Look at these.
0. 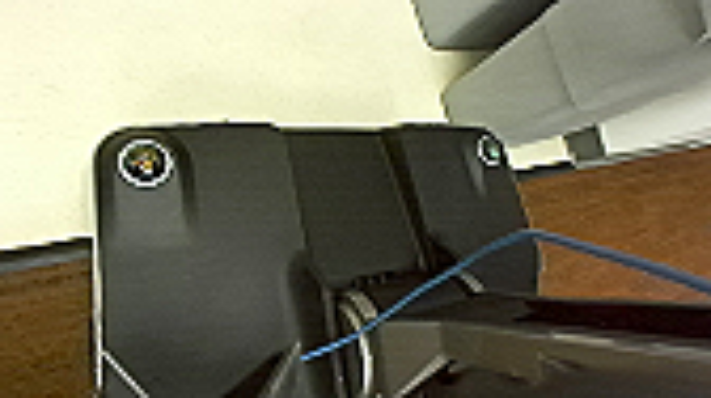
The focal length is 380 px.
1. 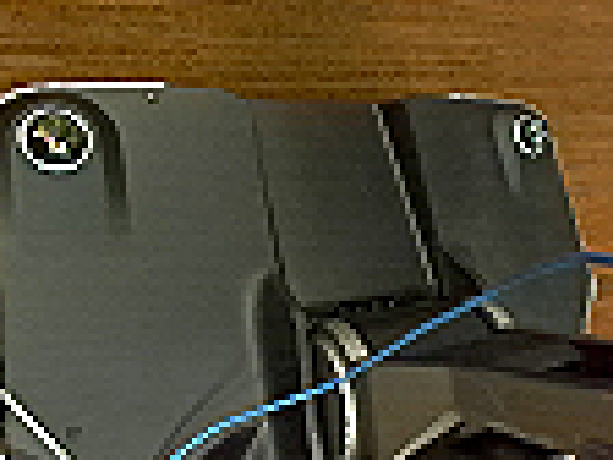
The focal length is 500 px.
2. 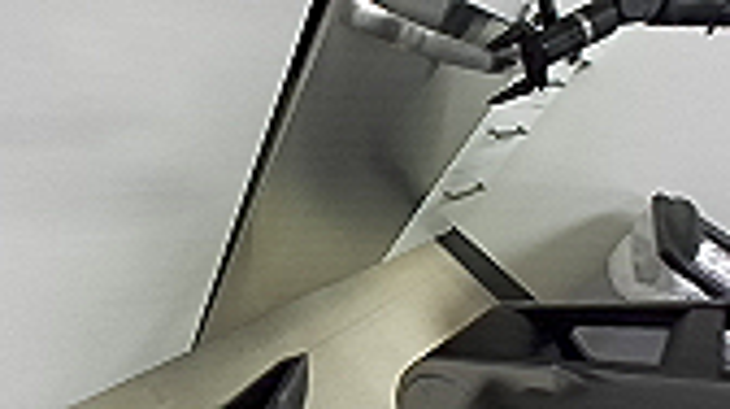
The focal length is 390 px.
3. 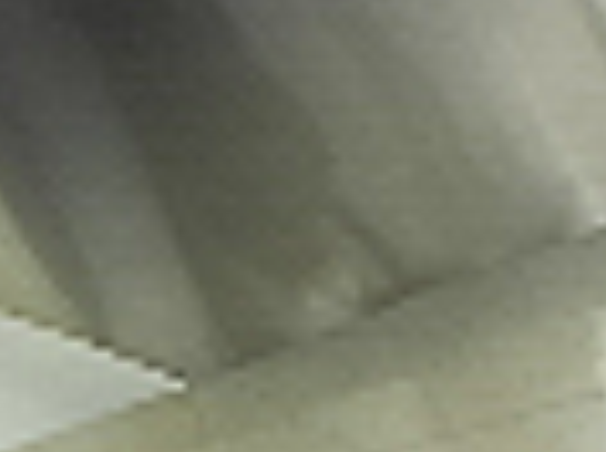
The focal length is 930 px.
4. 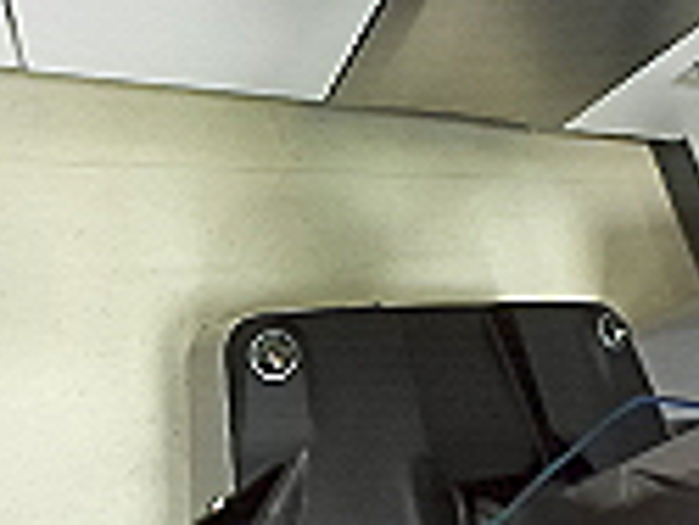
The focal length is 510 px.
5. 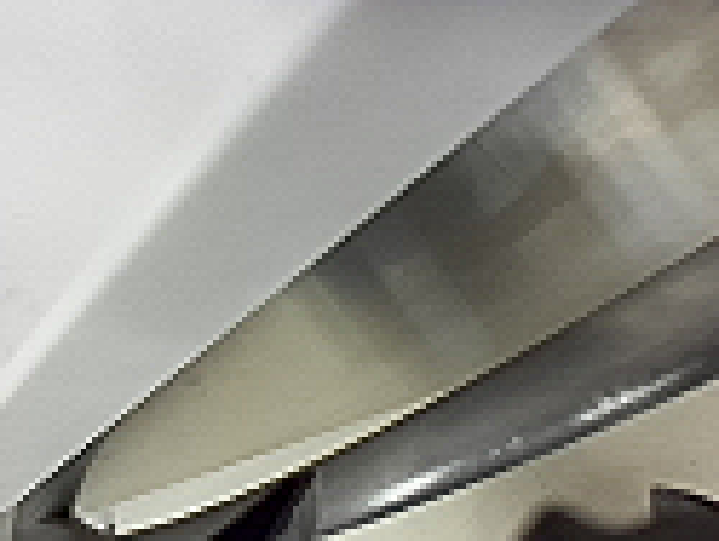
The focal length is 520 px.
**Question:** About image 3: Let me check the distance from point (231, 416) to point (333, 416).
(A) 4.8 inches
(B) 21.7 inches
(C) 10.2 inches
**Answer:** (A)

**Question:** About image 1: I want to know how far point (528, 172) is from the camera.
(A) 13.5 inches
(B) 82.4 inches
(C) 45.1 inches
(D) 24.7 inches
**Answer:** (D)

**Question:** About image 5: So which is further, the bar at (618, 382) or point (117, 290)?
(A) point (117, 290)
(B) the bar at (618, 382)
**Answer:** (B)

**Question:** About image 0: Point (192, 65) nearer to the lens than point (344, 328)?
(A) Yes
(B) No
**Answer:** (B)

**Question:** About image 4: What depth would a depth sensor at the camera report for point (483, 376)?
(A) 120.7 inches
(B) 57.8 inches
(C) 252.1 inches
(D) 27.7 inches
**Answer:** (D)

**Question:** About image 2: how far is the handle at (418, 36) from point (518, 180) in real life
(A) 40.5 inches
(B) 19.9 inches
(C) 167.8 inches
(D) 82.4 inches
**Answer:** (A)

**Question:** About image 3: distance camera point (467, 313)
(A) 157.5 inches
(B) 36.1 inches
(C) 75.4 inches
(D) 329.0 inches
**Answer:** (B)

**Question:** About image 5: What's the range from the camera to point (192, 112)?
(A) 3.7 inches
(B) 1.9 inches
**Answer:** (A)

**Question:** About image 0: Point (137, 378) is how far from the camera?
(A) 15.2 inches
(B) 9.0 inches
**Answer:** (A)

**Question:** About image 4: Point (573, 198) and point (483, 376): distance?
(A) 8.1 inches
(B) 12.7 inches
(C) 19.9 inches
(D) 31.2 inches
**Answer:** (D)

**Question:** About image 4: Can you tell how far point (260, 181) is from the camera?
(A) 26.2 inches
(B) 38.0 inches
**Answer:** (B)

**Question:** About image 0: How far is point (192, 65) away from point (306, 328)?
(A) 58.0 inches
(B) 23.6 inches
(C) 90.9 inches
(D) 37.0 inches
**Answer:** (B)

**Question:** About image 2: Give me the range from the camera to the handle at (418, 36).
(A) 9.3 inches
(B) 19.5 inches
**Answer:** (B)

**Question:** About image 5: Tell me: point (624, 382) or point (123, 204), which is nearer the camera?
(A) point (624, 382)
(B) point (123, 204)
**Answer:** (B)

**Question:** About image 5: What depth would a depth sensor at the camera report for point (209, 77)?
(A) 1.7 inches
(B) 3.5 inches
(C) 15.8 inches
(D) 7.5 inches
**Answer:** (B)

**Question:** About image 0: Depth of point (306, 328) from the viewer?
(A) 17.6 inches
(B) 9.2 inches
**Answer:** (A)

